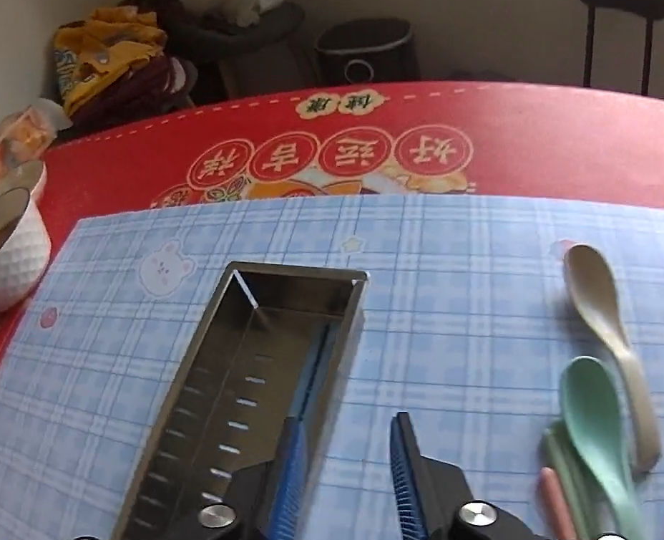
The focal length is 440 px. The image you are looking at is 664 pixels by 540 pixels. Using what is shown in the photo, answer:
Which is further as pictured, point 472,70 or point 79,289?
point 472,70

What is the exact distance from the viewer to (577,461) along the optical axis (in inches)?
7.43

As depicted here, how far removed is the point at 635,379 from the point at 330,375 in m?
0.170

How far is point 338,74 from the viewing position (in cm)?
97.4

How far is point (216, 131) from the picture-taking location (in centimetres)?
50.2

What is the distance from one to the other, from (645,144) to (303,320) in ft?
1.216

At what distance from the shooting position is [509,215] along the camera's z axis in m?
0.318

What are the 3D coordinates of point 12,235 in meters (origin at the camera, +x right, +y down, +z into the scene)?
(-0.311, -0.045, 0.350)

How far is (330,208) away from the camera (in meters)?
0.361

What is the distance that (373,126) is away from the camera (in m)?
0.433

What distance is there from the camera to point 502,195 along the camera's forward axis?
33.2 cm

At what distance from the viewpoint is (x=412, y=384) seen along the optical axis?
0.248m

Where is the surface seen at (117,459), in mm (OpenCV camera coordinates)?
(-147, 124, 255)

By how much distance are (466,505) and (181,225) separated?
0.373 m

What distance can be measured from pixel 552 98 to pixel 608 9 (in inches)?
30.24

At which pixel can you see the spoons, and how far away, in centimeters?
(601,432), 19.0 centimeters

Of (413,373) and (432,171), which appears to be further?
(432,171)

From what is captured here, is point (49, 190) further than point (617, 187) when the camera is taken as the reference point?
Yes
